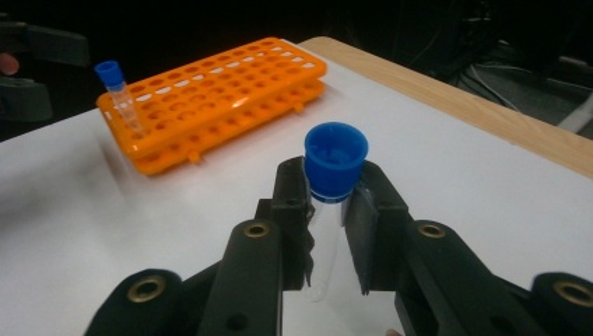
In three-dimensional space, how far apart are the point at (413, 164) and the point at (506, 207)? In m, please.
It's about 0.086 m.
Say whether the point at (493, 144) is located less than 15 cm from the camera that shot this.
No.
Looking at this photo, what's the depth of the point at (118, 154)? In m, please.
Close to 0.339 m.
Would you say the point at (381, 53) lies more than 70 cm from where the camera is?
Yes.
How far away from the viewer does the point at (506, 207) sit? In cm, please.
Roughly 25.9 cm from the viewpoint.
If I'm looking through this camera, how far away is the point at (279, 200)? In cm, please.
Depth: 6.9 cm.
